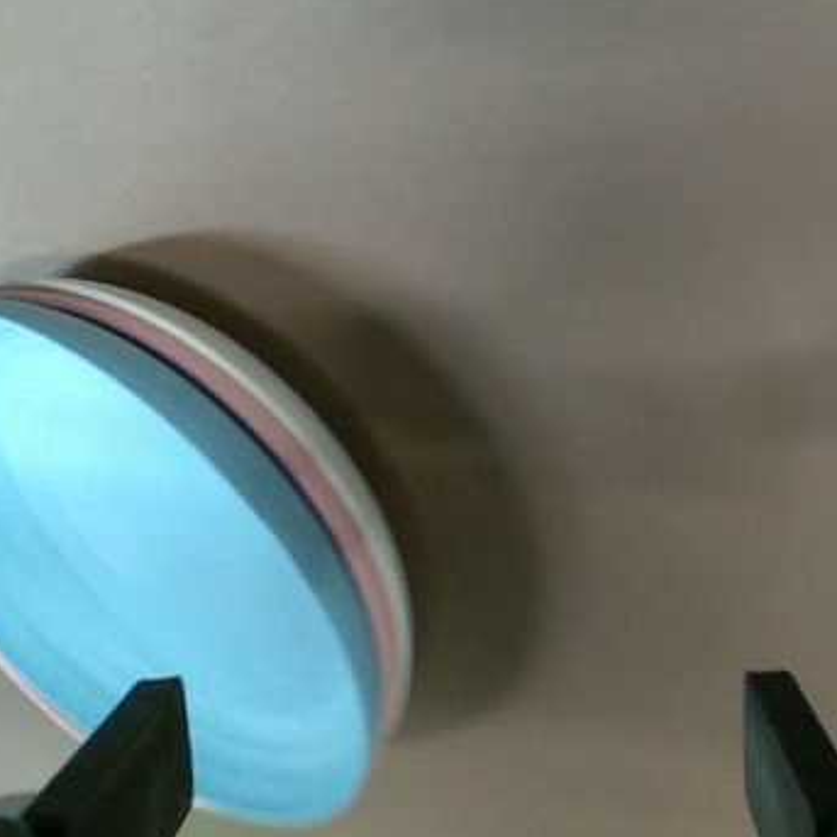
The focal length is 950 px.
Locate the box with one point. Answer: not in this picture
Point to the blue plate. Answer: x=91, y=535
